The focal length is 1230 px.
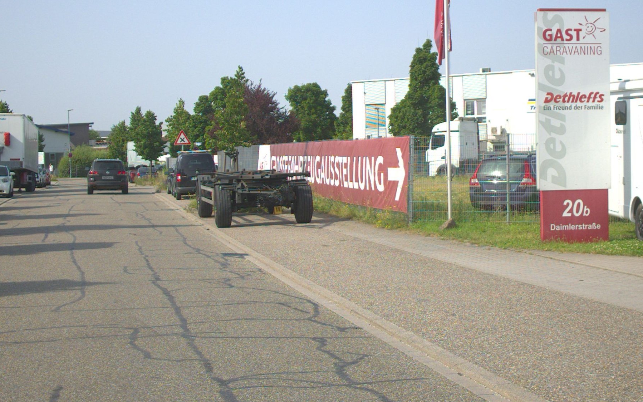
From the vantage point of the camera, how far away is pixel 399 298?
47.4ft

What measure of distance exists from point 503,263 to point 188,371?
927cm

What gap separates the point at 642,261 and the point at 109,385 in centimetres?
1063

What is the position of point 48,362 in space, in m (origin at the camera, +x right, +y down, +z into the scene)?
(-2.27, 1.33, 10.21)

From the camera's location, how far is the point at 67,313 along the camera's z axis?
13545 mm

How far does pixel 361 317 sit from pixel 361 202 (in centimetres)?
1961

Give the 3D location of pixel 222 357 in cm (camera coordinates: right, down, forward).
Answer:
(-83, 130, 1027)

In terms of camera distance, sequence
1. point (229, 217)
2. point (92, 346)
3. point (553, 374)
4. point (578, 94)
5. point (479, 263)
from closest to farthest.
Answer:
point (553, 374)
point (92, 346)
point (479, 263)
point (578, 94)
point (229, 217)

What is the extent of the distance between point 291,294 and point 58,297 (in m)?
2.92

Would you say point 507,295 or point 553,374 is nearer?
point 553,374

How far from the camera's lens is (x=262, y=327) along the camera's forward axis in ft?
40.5

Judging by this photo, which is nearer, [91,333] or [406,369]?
[406,369]

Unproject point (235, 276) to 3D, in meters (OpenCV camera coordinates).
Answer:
(-1.29, 1.12, 18.24)

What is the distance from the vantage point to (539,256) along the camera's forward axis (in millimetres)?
19074

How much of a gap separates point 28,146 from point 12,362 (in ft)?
185

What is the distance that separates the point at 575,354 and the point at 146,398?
3563 millimetres

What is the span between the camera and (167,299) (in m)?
15.0

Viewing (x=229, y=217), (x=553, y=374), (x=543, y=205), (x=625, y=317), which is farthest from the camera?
(x=229, y=217)

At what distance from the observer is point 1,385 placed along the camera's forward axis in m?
9.02

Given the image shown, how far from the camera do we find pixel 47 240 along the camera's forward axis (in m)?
26.7

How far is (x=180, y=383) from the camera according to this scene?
901 cm

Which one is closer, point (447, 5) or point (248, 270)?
point (248, 270)

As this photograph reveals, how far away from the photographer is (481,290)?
14.7 m
